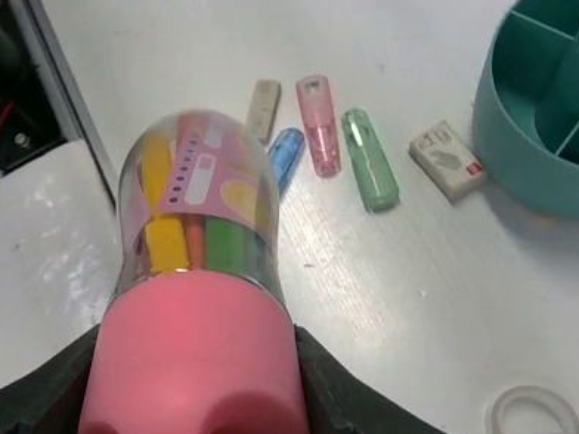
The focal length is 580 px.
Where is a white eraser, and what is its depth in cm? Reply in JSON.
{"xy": [445, 160], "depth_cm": 42.0}
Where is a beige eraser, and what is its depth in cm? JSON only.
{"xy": [263, 108], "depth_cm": 47.5}
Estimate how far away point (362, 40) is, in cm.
48.2
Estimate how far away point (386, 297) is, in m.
0.418
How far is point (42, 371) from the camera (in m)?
0.107
